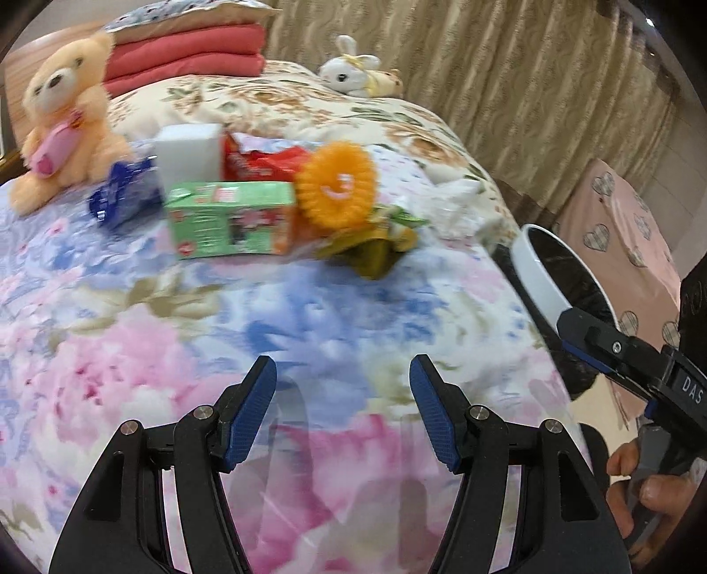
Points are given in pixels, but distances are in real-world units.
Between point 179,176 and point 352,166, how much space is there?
12.8cm

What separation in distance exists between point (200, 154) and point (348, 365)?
0.561 feet

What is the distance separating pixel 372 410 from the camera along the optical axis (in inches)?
5.24

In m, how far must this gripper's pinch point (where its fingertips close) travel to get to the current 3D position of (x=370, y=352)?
0.03

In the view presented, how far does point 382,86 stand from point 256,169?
78.6 cm

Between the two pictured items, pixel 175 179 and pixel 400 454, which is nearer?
pixel 400 454

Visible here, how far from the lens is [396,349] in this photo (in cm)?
16.4

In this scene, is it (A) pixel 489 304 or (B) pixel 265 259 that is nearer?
(B) pixel 265 259

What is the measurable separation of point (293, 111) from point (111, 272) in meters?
0.45

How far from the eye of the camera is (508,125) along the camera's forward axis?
1.14 meters

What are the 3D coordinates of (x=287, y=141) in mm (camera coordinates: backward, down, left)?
(-347, -215, 75)

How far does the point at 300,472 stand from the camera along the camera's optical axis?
10.6 cm

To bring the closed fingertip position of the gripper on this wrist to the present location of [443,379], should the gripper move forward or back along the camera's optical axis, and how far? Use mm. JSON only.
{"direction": "forward", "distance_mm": 25}

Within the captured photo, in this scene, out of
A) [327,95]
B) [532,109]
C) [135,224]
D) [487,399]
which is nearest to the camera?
[487,399]

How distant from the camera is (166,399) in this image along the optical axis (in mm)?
110

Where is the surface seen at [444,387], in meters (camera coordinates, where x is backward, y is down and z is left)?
(-0.089, 0.035, -0.038)

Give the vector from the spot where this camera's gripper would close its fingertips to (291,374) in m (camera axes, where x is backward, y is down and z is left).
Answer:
(-0.007, 0.009, 0.025)

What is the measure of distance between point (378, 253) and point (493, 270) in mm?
154

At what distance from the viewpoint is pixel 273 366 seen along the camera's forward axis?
0.12 meters

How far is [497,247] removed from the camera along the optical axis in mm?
288

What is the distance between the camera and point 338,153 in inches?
6.69

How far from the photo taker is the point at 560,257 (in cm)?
30.9

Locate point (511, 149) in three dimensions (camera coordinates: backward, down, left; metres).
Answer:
(-1.243, -0.846, -1.029)

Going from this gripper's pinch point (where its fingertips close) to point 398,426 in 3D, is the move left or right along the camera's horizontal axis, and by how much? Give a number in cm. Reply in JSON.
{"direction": "right", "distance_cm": 3.1}

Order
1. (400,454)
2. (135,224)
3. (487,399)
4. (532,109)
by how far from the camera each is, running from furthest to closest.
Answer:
1. (532,109)
2. (135,224)
3. (487,399)
4. (400,454)

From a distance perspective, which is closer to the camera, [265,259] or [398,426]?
[398,426]

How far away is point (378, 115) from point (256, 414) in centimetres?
57.9
